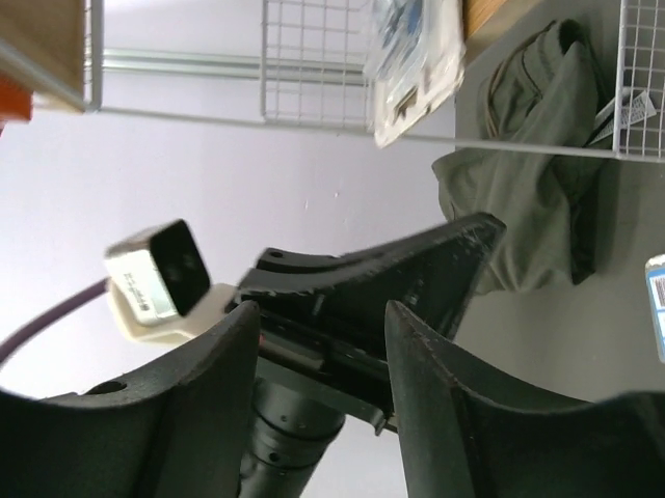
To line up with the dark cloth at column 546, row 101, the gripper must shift right.
